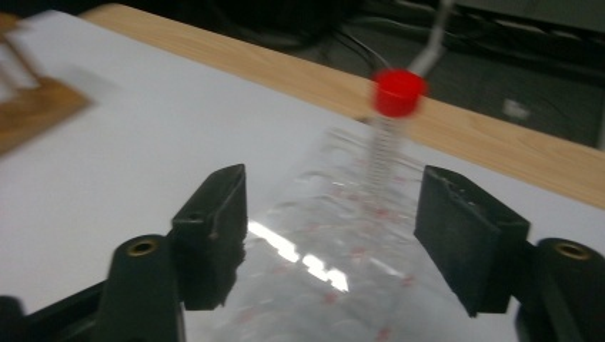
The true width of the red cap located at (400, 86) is 0.7 in.
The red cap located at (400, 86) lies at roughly 4.9 in from the camera.
